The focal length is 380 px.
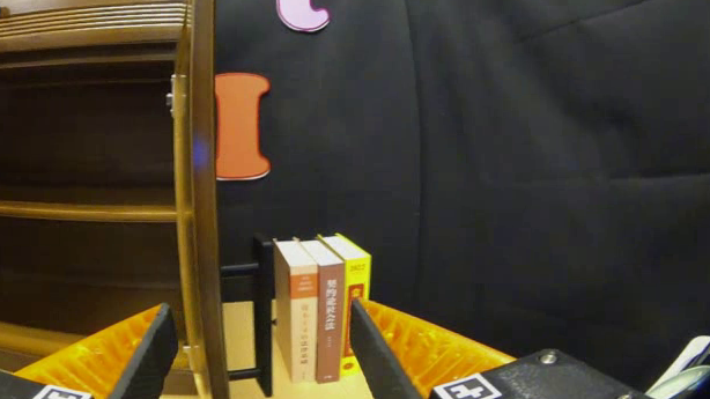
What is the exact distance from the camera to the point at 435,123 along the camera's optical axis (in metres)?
1.108

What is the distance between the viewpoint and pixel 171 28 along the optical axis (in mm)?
359

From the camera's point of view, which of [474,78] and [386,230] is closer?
[474,78]

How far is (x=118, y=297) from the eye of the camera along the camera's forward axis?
2.173ft

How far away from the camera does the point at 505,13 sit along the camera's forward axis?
2.678ft

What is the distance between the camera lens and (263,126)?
973 millimetres

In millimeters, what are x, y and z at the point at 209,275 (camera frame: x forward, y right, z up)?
(158, -64, -42)

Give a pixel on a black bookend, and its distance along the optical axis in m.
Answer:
(259, 311), 0.215 m

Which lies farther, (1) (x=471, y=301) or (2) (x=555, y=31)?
(1) (x=471, y=301)

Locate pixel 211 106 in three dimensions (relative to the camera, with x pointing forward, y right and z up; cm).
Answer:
(14.7, -6.2, 4.5)

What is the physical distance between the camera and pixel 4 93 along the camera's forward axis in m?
0.523

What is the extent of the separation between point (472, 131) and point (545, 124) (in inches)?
9.44

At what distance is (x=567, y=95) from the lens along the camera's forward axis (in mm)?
732

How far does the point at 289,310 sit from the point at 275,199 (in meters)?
0.506

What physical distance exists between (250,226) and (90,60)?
700mm

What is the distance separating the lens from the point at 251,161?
3.174 ft

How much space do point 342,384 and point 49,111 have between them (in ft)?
2.880
